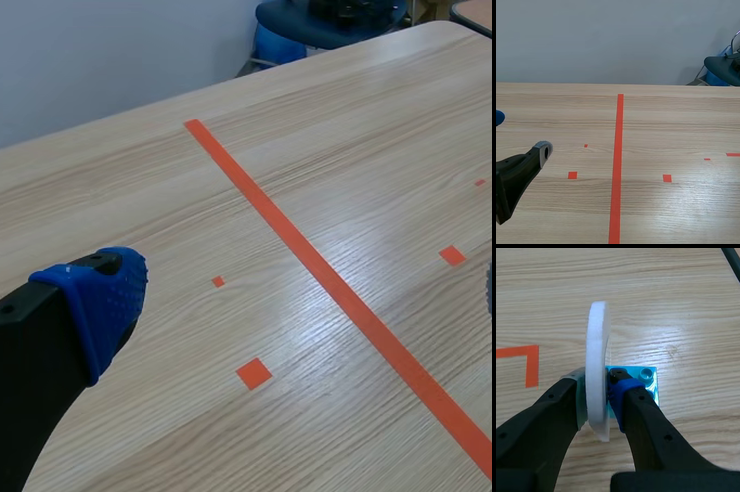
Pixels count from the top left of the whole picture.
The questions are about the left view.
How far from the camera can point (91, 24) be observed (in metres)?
1.104

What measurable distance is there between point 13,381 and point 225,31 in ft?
5.505

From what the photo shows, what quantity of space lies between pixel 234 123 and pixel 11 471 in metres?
0.484

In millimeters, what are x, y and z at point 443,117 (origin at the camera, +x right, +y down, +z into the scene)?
(251, -165, 523)

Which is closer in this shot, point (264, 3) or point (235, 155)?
point (235, 155)

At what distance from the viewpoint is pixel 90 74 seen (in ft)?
3.811

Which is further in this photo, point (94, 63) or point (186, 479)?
point (94, 63)

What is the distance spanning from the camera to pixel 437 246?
0.387m

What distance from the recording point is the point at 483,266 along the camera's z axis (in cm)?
37.0

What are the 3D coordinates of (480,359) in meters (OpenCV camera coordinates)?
(0.182, 0.088, 0.314)

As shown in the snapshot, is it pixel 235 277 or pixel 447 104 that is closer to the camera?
pixel 235 277

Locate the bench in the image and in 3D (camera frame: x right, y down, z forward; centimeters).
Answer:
(151, 174), at (-9.9, -7.6, 46.5)

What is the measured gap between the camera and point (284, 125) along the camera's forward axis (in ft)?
1.698

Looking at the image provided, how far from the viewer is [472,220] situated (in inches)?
16.03

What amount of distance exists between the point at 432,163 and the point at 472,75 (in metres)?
0.233

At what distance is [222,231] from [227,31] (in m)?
1.386

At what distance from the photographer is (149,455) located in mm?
284

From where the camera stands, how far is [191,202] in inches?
17.17
